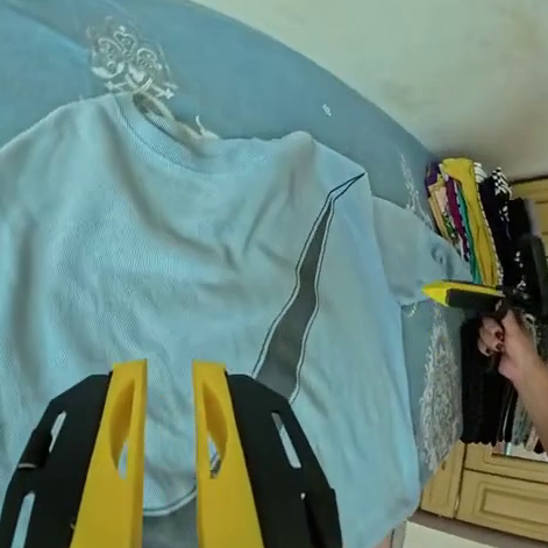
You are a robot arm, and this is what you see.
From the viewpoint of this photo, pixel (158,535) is 242mm away.
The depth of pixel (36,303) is 237mm.
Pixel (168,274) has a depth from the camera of 342mm.
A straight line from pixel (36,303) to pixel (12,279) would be 31mm long.
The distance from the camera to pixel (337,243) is 602mm.
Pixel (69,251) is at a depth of 270mm.
